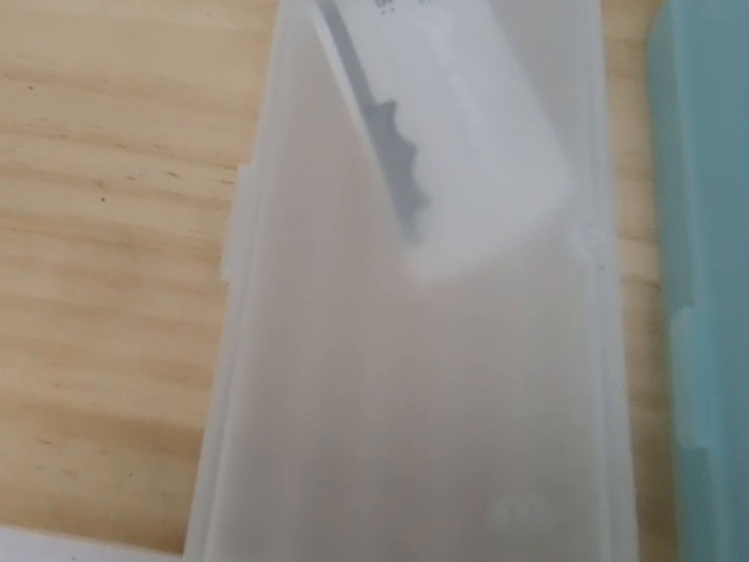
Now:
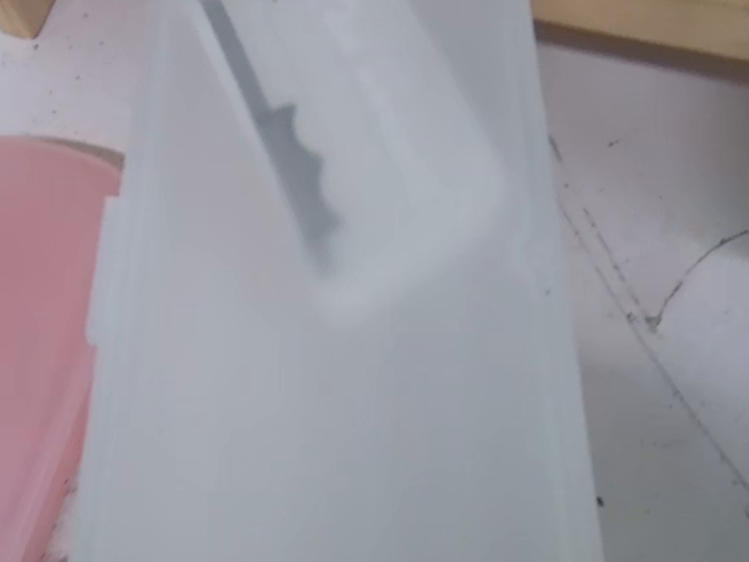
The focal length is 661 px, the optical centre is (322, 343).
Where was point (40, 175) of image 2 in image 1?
out of view
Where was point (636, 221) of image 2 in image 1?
out of view
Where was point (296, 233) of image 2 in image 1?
moved
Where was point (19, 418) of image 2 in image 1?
out of view
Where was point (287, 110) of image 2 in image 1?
moved
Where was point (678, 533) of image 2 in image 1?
out of view
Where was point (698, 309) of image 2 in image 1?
out of view
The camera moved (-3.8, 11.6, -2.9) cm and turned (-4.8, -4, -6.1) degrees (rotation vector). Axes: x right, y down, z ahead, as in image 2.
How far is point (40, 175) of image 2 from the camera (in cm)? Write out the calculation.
Same point in image 1: out of view, so can't triangulate
Estimated depth ~ 20.3 cm
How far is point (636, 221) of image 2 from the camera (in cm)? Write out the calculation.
Same point in image 1: out of view, so can't triangulate
Estimated depth ~ 20.5 cm
